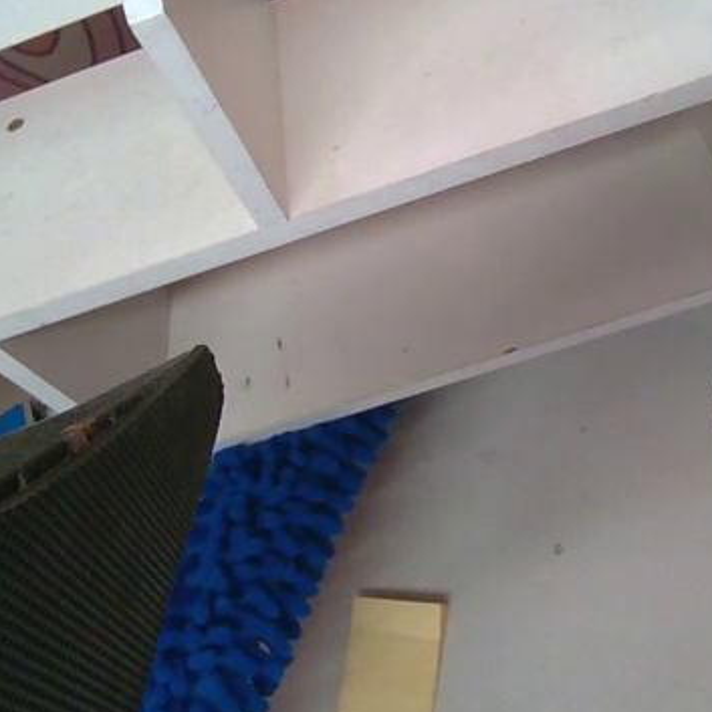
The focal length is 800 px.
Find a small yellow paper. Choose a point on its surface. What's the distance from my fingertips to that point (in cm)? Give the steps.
Where the fingertips would meet: pixel (469, 374), depth: about 14.9 cm
Small yellow paper: pixel (392, 656), depth: about 42.8 cm
Ahead = object depth - fingertip depth = 42.8 - 14.9 = 27.9 cm
Right of the fingertips: about -4.4 cm
Down from the fingertips: about 18.5 cm
Distance = sqrt(ahead^2 + right^2 + down^2) = sqrt(27.9^2 + (-4.4)^2 + 18.5^2) = 33.8 cm
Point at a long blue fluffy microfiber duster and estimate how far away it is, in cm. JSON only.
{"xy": [275, 503], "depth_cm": 39.1}
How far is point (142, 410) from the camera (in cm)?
11.5
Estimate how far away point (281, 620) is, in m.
0.375
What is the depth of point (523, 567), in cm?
44.2
